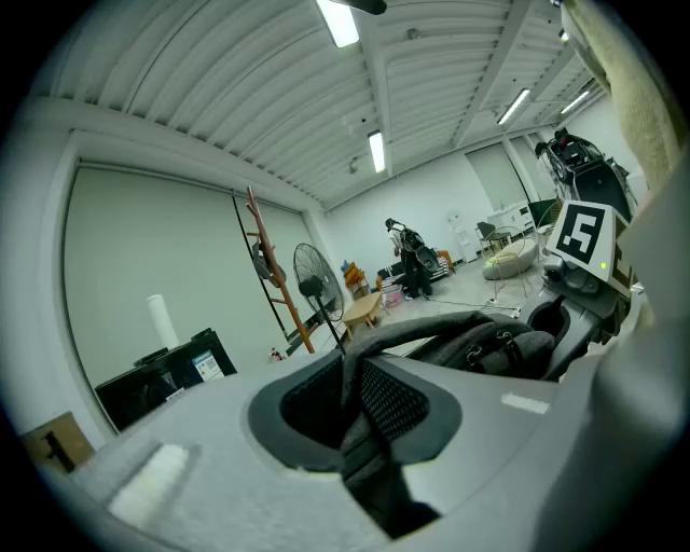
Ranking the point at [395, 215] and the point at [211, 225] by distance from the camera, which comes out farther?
The point at [395, 215]
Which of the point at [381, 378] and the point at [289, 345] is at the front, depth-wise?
The point at [381, 378]
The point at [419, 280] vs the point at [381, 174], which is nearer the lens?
The point at [419, 280]
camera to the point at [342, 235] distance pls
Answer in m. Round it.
4.3 m
